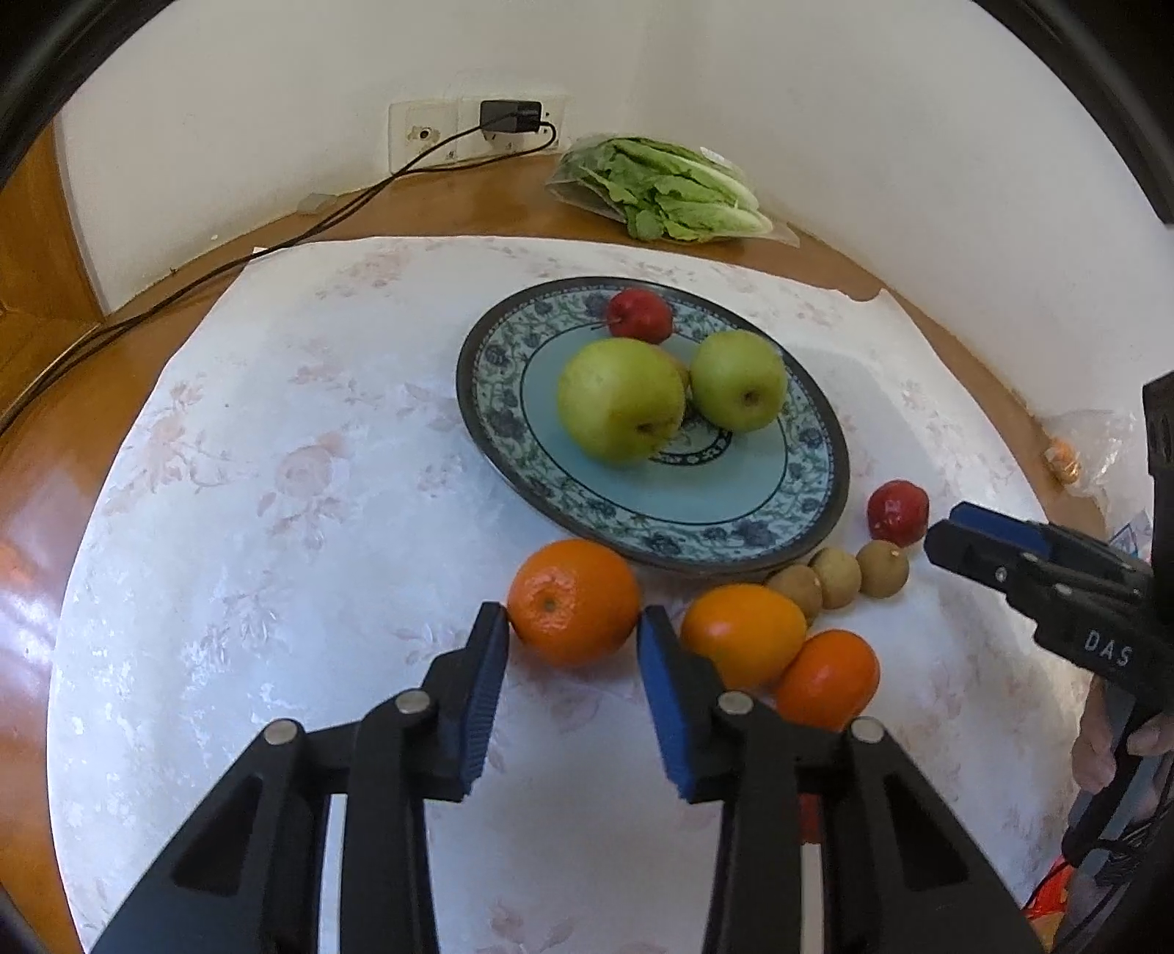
The bright green apple at 621,392: how wide (inches)? Digits only. 1.7
Could you tell me whether the big round orange at 572,604 would fit into a gap 0.85 in wide? nope
Which has more distance from the camera: the bright green apple at 621,392 or the blue-patterned plate at 723,501? blue-patterned plate
How long would a straight line from the small red fruit at 637,312 to the bright green apple at 621,392 be (inches)? Digits only. 3.0
